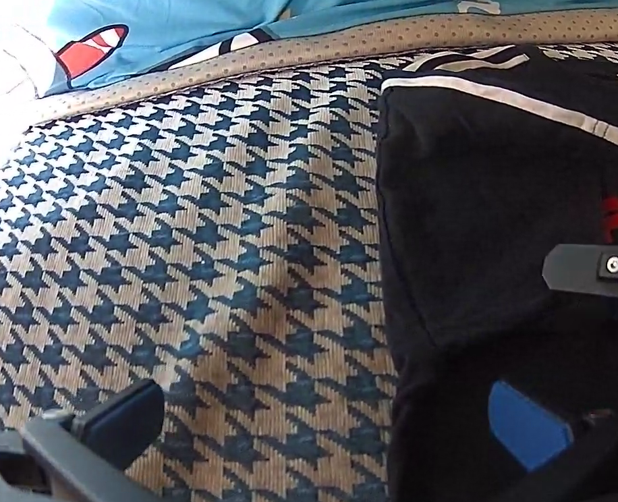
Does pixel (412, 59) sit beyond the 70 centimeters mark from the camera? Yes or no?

no

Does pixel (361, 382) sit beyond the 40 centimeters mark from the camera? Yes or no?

no

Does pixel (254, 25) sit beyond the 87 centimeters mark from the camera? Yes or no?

no

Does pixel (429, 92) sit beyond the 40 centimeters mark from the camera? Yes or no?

no

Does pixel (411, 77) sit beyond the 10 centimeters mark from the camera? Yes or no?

yes

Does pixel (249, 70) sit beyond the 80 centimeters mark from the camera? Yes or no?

no

